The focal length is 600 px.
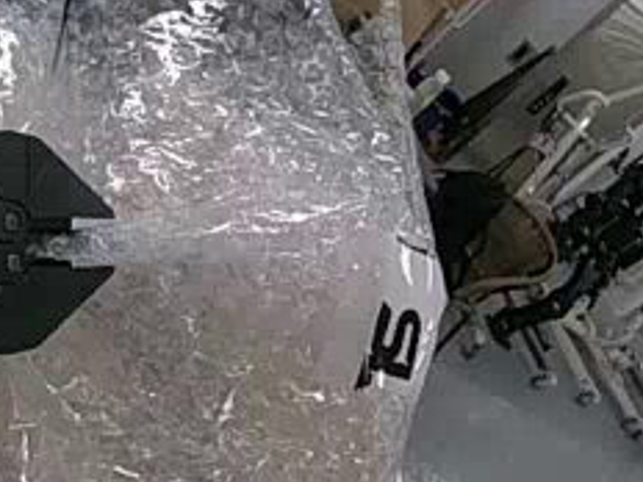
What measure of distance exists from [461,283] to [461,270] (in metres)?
0.05

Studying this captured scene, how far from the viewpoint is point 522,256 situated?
2.12m

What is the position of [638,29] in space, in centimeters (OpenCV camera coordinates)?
(244.2, -163.5, 446.5)

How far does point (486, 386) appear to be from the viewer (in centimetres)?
297.4

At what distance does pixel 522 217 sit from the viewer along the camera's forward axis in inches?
81.29

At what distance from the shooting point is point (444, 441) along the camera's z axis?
243.6cm

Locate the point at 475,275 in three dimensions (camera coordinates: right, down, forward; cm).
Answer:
(56.2, 12.6, 216.7)

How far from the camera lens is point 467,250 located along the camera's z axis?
2149 mm

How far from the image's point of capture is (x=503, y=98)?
14.569 feet

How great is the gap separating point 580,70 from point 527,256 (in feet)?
9.71

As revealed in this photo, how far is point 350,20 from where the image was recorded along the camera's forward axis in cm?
170.7

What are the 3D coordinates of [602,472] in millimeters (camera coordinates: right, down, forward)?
(1553, 1279, 3226)

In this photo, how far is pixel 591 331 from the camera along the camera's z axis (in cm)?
440.2

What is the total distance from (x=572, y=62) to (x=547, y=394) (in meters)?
2.52

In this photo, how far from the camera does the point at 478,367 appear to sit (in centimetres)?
304.6
